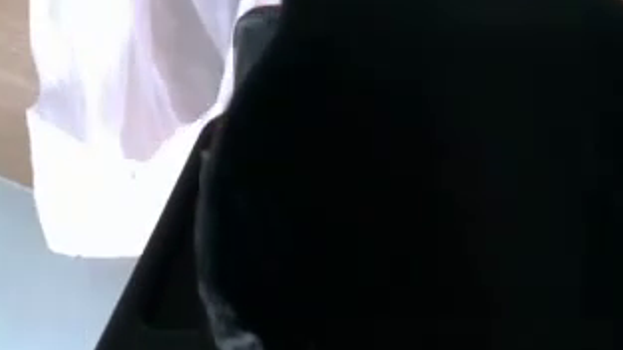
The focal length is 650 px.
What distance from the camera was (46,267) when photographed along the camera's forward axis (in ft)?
4.39

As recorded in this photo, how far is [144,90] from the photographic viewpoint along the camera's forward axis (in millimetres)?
441

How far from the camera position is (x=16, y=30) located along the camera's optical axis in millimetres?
505

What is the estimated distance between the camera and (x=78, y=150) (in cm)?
41.2

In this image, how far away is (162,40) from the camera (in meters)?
0.44

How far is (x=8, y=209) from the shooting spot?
1.38m

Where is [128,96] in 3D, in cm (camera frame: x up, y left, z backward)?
(5.4, 12.4, -43.5)

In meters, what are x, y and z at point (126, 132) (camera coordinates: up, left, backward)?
(0.029, 0.124, -0.432)

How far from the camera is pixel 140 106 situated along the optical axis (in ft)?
1.44

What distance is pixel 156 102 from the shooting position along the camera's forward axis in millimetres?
444

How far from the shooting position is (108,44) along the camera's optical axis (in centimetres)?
42.4
